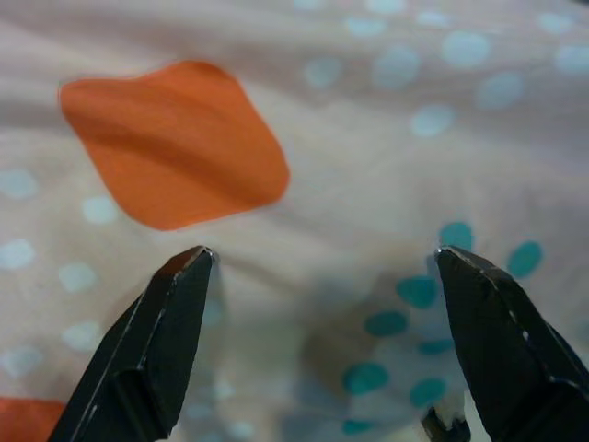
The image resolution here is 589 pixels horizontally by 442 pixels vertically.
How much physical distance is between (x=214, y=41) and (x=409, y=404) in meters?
0.133

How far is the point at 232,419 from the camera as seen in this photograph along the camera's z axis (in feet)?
0.421

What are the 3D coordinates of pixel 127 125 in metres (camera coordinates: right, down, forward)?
(-0.049, -0.027, 0.107)

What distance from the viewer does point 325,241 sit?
0.117 metres

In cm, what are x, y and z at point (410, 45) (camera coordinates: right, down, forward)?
(3.0, -4.7, 10.2)

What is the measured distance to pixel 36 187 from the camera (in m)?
0.114

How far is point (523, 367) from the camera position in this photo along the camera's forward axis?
0.080m

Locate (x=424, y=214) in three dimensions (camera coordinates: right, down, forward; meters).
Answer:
(0.039, -0.002, 0.116)

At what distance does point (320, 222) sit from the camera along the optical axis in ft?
0.382

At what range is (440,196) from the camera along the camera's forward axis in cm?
11.6

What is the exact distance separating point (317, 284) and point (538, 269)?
0.071 metres

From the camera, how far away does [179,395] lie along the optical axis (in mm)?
111

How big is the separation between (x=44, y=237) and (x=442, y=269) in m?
0.118

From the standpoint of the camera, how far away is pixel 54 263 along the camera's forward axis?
0.381ft

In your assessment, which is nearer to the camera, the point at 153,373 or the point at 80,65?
the point at 153,373

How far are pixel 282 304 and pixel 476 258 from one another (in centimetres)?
6.0

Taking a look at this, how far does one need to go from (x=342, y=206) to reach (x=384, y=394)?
0.067 metres

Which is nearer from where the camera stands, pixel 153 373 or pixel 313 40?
pixel 153 373

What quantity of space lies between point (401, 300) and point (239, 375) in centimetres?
6.0

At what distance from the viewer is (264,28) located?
10.2 cm

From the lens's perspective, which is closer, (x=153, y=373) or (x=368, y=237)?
(x=153, y=373)
